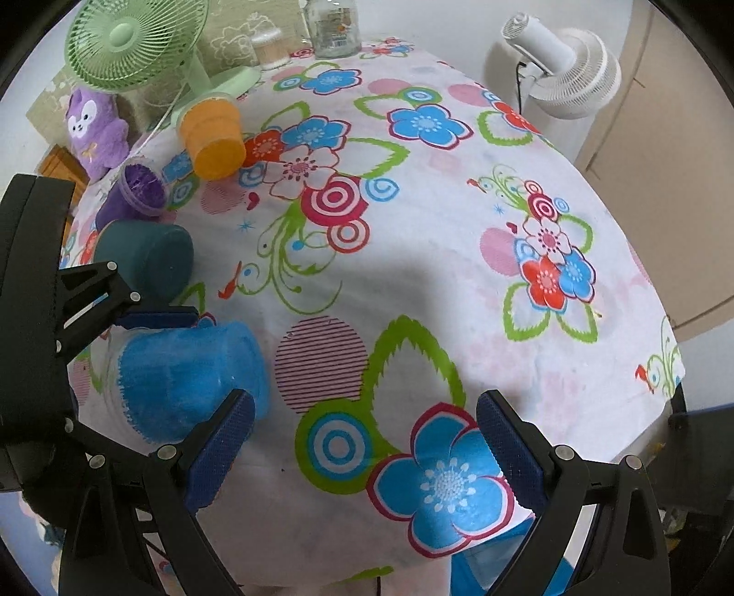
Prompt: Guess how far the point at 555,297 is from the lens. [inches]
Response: About 6.3in.

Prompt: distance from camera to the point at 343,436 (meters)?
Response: About 0.148m.

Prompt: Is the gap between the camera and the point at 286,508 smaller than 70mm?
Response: no

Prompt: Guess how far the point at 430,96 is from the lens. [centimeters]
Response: About 24.5cm from the camera.

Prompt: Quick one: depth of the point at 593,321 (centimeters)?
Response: Its depth is about 15.0cm.

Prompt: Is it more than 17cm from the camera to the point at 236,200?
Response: yes

